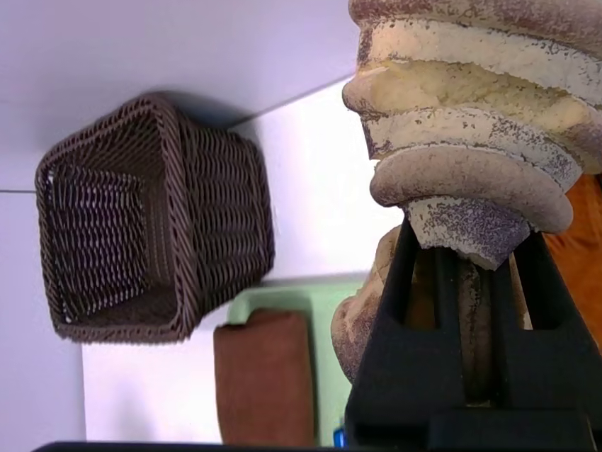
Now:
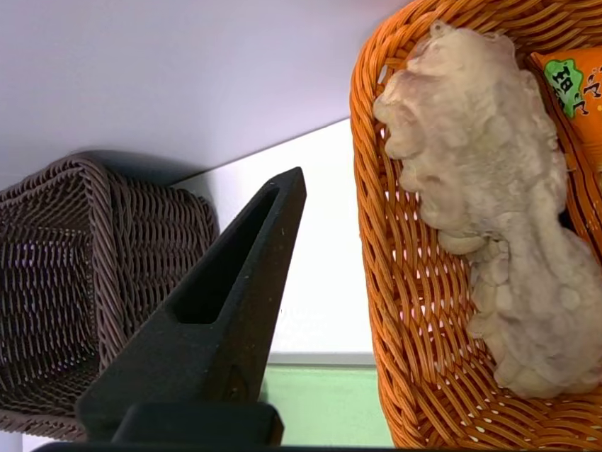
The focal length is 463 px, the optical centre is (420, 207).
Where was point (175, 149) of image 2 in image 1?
[229, 92]
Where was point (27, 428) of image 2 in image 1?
[105, 338]
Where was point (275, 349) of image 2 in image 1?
[319, 272]
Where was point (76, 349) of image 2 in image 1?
[134, 283]
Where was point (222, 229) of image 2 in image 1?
[269, 168]
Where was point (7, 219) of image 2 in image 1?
[75, 163]
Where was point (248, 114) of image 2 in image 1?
[298, 56]
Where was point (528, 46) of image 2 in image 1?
out of view
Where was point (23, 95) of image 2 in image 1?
[113, 33]
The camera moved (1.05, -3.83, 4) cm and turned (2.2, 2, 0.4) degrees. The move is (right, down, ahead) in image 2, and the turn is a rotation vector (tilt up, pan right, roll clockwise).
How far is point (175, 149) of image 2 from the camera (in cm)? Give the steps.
Same point in image 1: (229, 92)
Lens distortion: small
Corrected for the turn = (229, 92) rotated by (-2.2, -2, -0.4) degrees = (211, 111)
Shift in y = 111 - 149 = -38 px
Pixels from centre = 111 - 207 = -96 px
Depth = (focal length * move down - pixels from centre * move ahead) / shift = (463 * (-3.83) - (-96) * 4) / (-38) = (-1773.29 - (-384)) / (-38) = -1389.29 / (-38) = 36.6 cm
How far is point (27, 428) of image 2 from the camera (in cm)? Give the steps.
Same point in image 1: (105, 338)
Lens distortion: small
Corrected for the turn = (105, 338) rotated by (-2.2, -2, -0.4) degrees = (78, 363)
Shift in y = 363 - 428 = -65 px
Pixels from centre = 363 - 207 = 156 px
Depth = (focal length * move down - pixels from centre * move ahead) / shift = (463 * (-3.83) - 156 * 4) / (-65) = (-1773.29 - 624) / (-65) = -2397.29 / (-65) = 36.9 cm
